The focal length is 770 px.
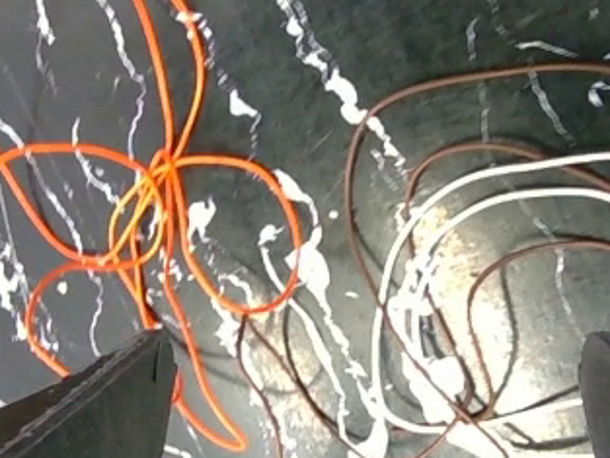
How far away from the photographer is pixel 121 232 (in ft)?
1.03

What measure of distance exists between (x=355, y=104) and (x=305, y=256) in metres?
0.06

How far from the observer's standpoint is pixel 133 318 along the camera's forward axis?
0.32 meters

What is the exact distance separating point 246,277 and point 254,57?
0.267 feet

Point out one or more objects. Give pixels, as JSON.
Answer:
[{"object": "brown cable", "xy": [533, 71]}, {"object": "orange cable", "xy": [123, 203]}, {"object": "white cable", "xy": [571, 281]}]

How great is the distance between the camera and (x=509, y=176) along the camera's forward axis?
0.767 ft

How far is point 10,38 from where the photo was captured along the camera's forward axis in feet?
1.04

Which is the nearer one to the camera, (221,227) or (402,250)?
(402,250)

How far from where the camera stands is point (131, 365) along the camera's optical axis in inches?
5.14

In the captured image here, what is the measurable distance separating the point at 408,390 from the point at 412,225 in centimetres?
6.2

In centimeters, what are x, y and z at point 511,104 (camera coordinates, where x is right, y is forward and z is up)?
(6.3, 23.0, 3.8)

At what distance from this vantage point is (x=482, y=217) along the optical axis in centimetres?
24.2

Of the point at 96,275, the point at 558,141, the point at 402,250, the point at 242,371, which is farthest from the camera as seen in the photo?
the point at 96,275

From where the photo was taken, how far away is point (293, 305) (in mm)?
285

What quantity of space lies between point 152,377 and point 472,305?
140mm

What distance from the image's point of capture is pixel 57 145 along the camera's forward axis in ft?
1.05

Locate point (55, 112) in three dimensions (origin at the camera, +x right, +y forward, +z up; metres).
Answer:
(-0.098, 0.315, 0.046)

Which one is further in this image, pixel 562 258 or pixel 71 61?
pixel 71 61
